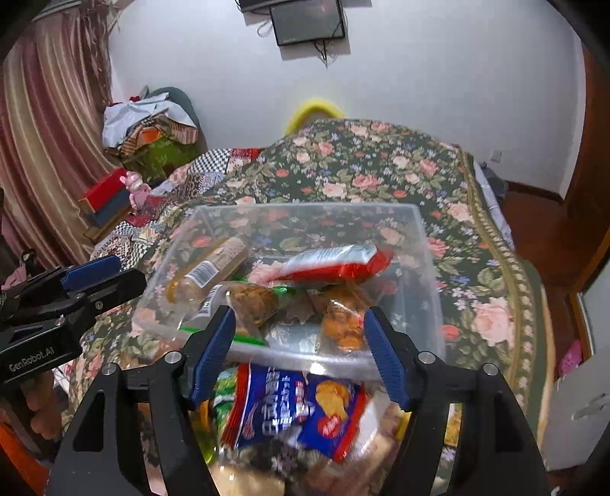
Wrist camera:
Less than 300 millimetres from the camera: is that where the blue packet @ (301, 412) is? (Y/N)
Y
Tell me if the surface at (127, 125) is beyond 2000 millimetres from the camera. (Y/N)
N
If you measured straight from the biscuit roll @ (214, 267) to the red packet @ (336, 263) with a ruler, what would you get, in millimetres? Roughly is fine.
about 121 millimetres
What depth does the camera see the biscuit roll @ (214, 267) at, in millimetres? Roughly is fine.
about 228 millimetres
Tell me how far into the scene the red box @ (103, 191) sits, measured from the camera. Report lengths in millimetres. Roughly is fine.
about 815 millimetres
